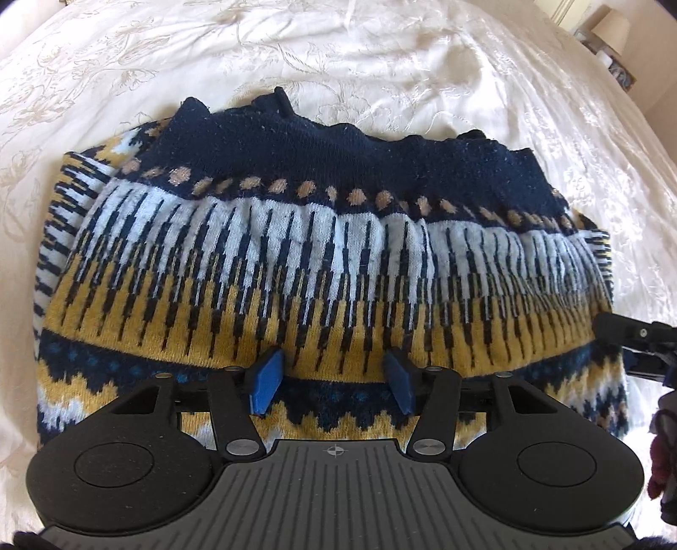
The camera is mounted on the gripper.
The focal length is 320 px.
- deeper object, the cream embroidered bedspread @ (381, 64) vs the patterned sweater @ (322, 271): the cream embroidered bedspread
- pixel (278, 374) depth from viewpoint: 0.123 m
- farther object (pixel (251, 66) | pixel (433, 197)): pixel (251, 66)
- pixel (332, 153) depth (from camera): 0.178 m
- less depth (pixel (460, 56) vs pixel (109, 75)): pixel (109, 75)
- distance camera to pixel (226, 273): 0.144 m
